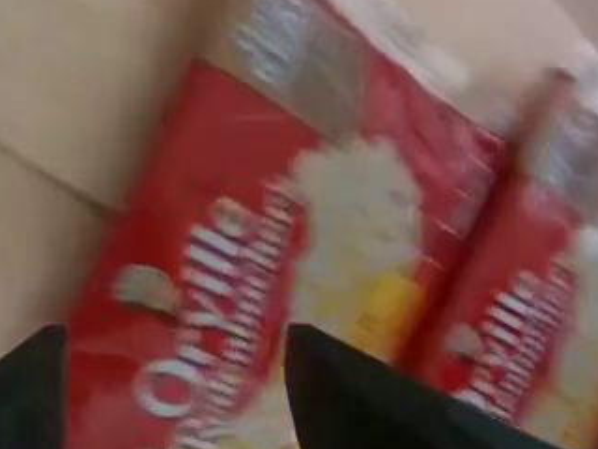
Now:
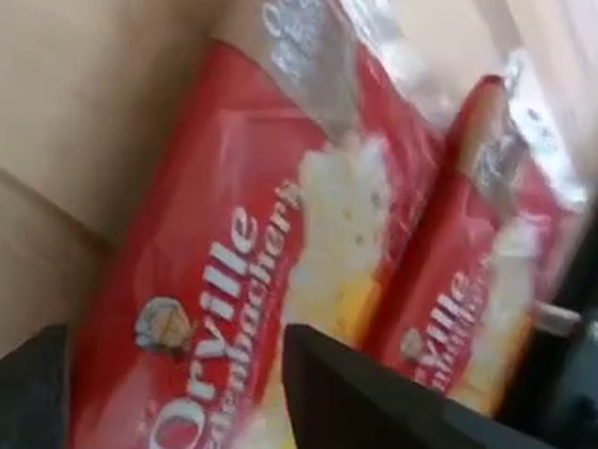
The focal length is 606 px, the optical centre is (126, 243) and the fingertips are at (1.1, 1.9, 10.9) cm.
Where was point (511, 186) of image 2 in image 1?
out of view
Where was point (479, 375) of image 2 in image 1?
[571, 382]
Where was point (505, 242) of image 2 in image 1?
[595, 241]
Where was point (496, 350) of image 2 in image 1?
[595, 358]
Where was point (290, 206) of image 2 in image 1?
[288, 200]
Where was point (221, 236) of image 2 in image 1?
[204, 220]
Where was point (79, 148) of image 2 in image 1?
[107, 146]
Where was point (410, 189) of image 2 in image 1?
[447, 189]
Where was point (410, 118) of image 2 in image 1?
[446, 119]
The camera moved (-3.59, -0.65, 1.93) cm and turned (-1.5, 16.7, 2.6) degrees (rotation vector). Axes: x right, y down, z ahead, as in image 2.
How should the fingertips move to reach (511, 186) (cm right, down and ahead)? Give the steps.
In image 1: out of view, so can't triangulate
Depth ≈ 18.5 cm
Right of the camera ≈ 11.9 cm
Down from the camera ≈ -1.8 cm
From the fingertips = (right, down, depth) - fingertips = (11.9, -1.8, 18.5) - (1.1, 1.9, 10.9) = (10.8, -3.7, 7.6) cm
If I closed now, would that point be between the fingertips? no
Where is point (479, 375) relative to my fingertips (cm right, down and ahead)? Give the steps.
In image 1: (571, 382)
Lens distortion: small
Corrected for the turn = (571, 382) rotated by (1.5, -16.7, -2.6) degrees = (345, 333)
Disparity in x = 345 - 479 = -134 px
Pixels from centre = 345 - 126 = 219 px
Depth = (focal length * move right - pixels from centre * move ahead) / disparity = (606 * (-3.59) - 219 * 1.93) / (-134) = (-2175.54 - 422.67) / (-134) = -2598.21 / (-134) = 19.4 cm
Right of the camera = (x - centre x) * depth / focal length = (479 - 126) * 19.4 / 606 = 11.3 cm
Down from the camera = (y - centre y) * depth / focal length = (375 - 243) * 19.4 / 606 = 4.2 cm
From the fingertips = (right, down, depth) - fingertips = (11.3, 4.2, 19.4) - (1.1, 1.9, 10.9) = (10.2, 2.3, 8.5) cm
If I closed now, would that point be between the fingertips? no
